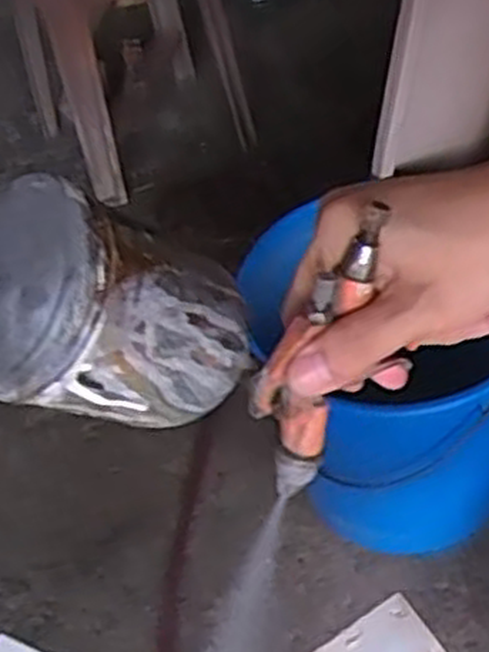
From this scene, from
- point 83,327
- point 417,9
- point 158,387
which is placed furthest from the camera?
point 417,9

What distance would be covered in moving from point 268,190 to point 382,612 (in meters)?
1.180

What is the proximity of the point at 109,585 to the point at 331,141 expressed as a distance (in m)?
0.935

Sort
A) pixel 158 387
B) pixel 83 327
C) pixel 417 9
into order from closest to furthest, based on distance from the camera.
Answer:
1. pixel 83 327
2. pixel 158 387
3. pixel 417 9

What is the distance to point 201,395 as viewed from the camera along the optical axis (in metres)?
0.359

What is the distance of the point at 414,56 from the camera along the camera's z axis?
90.3 centimetres

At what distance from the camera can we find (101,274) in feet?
1.010

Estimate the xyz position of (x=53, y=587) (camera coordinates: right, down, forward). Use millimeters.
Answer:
(-227, 310, 1143)

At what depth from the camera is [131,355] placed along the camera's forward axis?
32.5 centimetres

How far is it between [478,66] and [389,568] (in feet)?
2.003

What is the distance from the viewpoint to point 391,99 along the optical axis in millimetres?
952

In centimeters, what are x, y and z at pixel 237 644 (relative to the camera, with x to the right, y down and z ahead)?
(-0.6, 35.7, 106.4)

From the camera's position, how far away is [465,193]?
35.2cm

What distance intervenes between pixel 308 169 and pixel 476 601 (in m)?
0.897

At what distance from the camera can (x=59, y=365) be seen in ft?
1.017

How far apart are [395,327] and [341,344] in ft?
0.072

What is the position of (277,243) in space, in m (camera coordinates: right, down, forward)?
(0.038, -0.096, 1.033)

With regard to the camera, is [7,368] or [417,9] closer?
[7,368]

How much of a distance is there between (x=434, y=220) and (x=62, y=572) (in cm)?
93.5

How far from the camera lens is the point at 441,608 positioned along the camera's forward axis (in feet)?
3.498

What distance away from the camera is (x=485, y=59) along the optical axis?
3.277 feet

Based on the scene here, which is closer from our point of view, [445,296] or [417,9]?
[445,296]

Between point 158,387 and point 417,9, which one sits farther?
point 417,9
